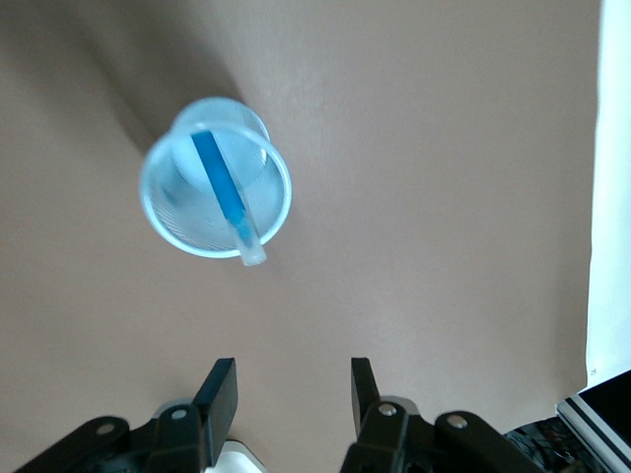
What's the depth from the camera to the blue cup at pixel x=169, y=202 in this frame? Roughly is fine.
Around 253 mm.
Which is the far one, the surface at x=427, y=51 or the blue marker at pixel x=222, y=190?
the surface at x=427, y=51
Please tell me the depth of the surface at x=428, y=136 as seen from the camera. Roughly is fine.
It's about 344 mm away.
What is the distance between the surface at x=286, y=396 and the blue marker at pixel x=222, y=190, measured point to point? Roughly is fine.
They're about 326 mm apart.
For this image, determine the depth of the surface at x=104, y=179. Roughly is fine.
It's about 300 mm away.
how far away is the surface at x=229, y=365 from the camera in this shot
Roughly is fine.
About 152 mm.
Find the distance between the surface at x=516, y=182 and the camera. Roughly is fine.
Roughly 392 mm.
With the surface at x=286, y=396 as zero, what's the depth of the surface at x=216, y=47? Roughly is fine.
Something like -205 mm.
